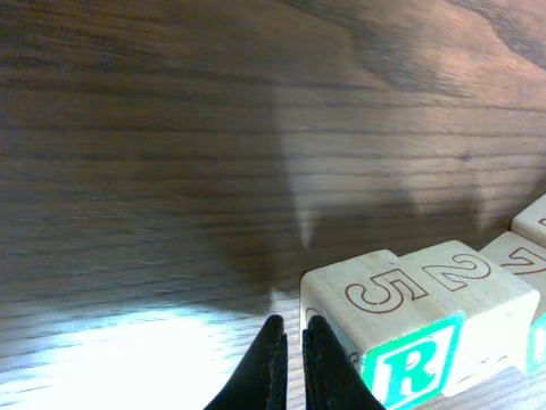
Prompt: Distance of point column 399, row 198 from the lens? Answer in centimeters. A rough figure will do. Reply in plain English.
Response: The camera sees point column 399, row 198 at a depth of 10 cm.

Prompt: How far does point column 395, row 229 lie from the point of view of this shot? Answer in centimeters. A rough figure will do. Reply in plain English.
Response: In this image, the depth of point column 395, row 229 is roughly 11 cm.

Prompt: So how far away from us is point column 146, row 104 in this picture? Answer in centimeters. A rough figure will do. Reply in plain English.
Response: Along the camera's viewing axis, point column 146, row 104 is 7 cm out.

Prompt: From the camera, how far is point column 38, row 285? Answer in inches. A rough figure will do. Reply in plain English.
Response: Point column 38, row 285 is at a depth of 3 in.

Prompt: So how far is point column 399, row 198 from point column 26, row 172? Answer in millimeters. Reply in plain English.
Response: The distance of point column 399, row 198 from point column 26, row 172 is about 88 mm.

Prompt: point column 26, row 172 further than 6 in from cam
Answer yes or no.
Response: No

